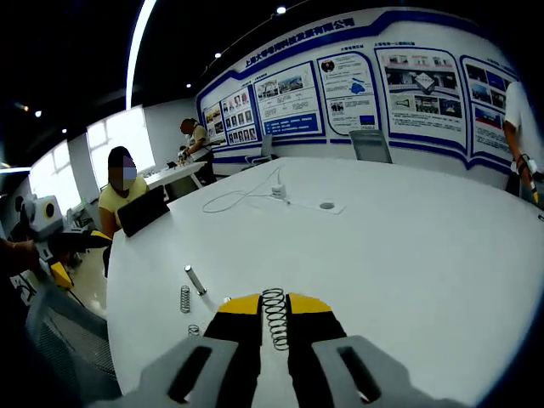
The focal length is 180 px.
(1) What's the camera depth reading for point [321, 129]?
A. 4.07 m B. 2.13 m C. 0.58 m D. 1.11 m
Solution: B
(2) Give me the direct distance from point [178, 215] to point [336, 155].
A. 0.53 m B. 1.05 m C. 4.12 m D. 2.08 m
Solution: D
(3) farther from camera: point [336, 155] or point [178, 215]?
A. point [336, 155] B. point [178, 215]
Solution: A
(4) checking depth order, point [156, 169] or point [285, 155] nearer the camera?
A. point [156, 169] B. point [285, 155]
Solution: B
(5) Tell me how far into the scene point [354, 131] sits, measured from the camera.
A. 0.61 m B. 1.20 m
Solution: B
